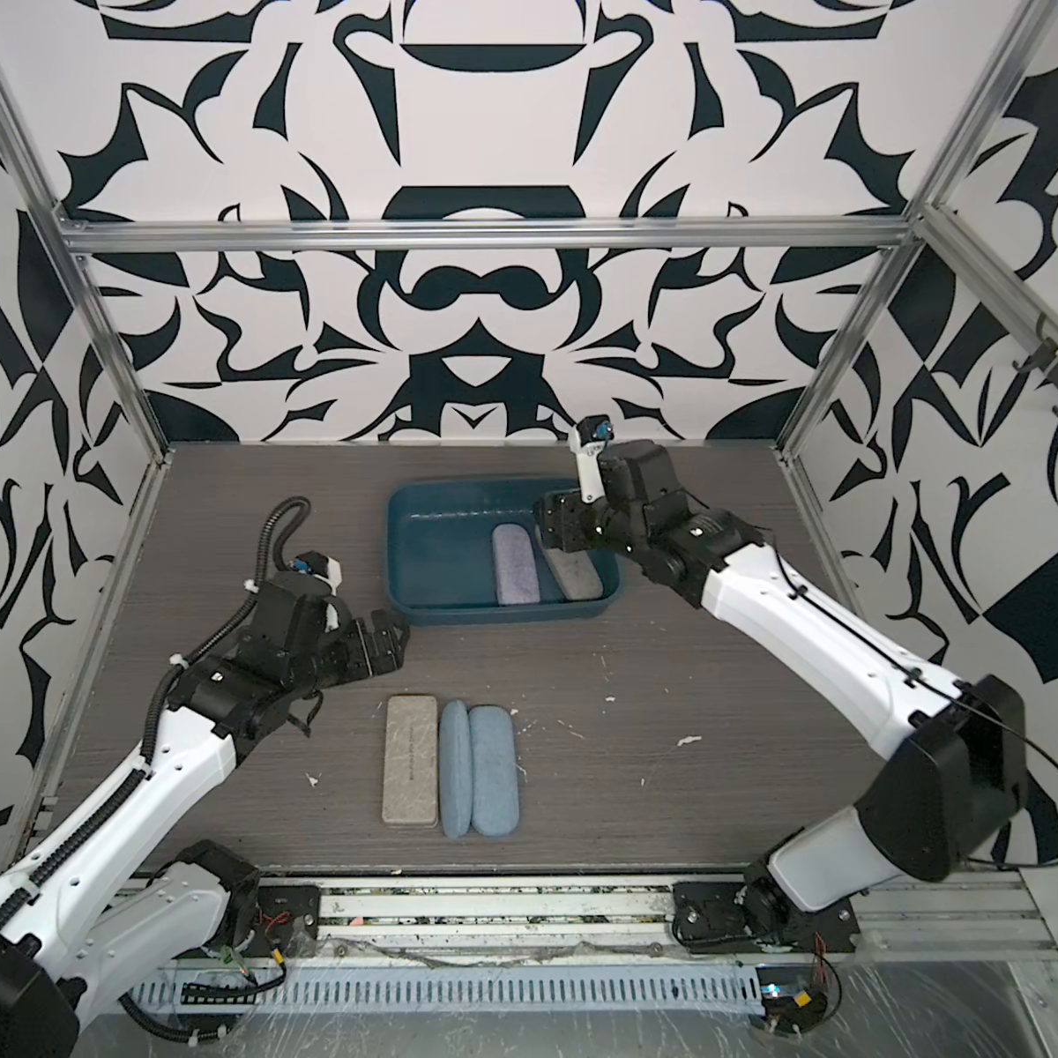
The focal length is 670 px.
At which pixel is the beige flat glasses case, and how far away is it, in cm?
(410, 760), 83.9 cm
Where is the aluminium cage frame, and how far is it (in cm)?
(1018, 309), 75.4 cm
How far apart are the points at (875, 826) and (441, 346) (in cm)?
87.5
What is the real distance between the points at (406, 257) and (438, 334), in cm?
14.2
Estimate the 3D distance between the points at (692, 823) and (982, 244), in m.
0.81
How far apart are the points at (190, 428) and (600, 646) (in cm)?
82.9
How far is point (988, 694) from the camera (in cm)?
44.8
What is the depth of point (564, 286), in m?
1.04
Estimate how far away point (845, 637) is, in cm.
49.5
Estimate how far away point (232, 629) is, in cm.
61.1
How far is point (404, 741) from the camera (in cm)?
85.7
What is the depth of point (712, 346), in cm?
113.0
